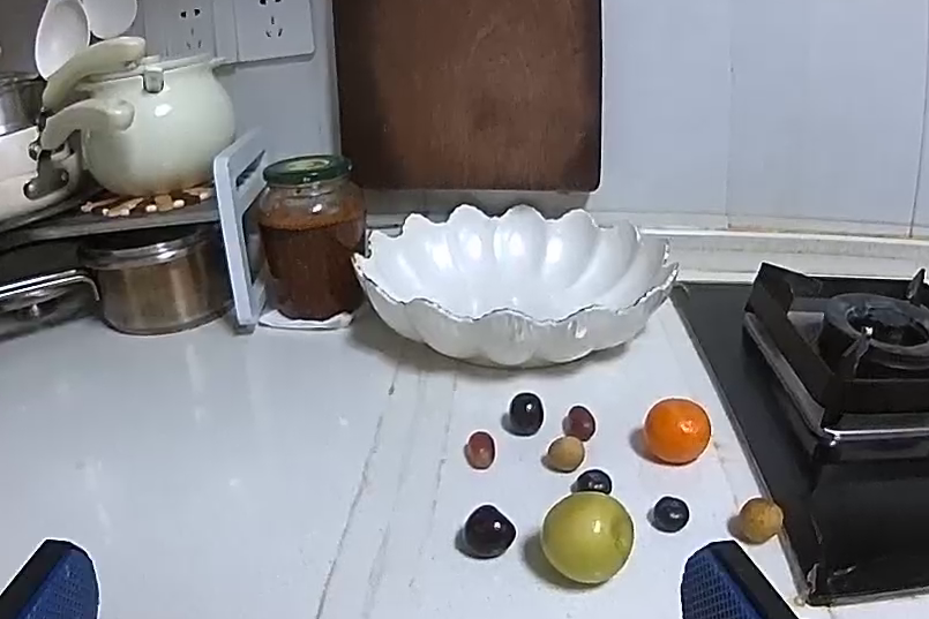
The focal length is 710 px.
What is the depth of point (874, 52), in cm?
59.2
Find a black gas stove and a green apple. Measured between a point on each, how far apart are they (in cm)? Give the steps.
Black gas stove: pixel (919, 431), depth ~ 40.5 cm
Green apple: pixel (585, 535), depth ~ 33.1 cm
Gap in the image plane ~ 28.8 cm
Depth gap = 40.5 - 33.1 = 7.4 cm
Total distance = sqrt(gap in the image plane**2 + depth gap**2) = sqrt(28.8**2 + 7.4**2) = 29.7 cm
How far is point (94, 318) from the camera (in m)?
0.731
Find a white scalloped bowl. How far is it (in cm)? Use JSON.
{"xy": [515, 291], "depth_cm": 69.1}
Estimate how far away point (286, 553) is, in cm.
38.9
